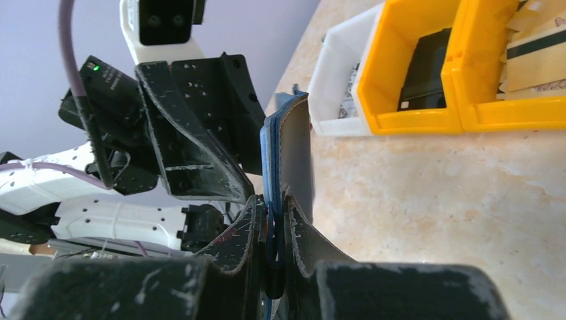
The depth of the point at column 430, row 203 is 32.8 cm.
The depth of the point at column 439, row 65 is 37.0 cm.
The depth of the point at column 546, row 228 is 24.0 cm.
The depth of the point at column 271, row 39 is 78.7 cm.
